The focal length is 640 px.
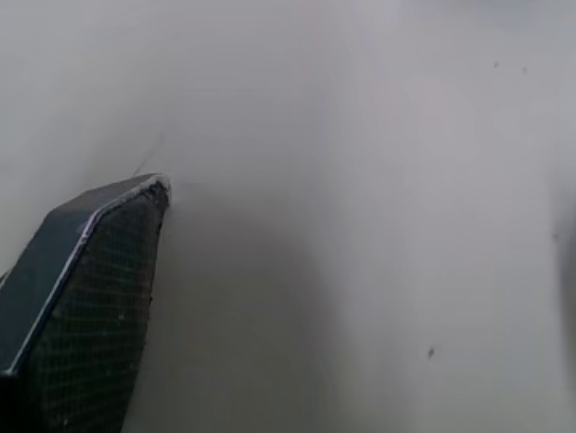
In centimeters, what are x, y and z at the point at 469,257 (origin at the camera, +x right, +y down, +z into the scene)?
(2.9, 0.6, 10.3)

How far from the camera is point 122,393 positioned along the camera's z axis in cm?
8.0

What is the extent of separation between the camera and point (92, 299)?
0.072 meters

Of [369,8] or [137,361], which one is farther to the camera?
[369,8]

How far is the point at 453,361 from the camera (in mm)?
96

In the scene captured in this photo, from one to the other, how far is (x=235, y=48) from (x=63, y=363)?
77 mm

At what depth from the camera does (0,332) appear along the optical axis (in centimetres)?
6.1

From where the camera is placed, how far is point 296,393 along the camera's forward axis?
0.094 m

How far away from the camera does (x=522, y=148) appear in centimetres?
11.2

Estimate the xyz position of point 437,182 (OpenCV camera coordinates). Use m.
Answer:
(0.026, -0.006, 0.109)

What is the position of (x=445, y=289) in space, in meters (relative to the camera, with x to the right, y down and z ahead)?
(0.025, 0.011, 0.101)

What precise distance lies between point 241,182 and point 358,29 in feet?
0.139

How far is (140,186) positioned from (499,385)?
0.194ft

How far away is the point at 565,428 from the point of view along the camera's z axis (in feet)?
0.301

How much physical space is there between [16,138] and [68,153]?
0.034 ft

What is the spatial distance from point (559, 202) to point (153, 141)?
7.1cm

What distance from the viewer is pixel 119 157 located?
11.2cm

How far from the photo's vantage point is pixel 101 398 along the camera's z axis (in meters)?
0.075

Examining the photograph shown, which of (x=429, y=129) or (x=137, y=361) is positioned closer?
(x=137, y=361)

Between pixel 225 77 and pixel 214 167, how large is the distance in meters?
0.020
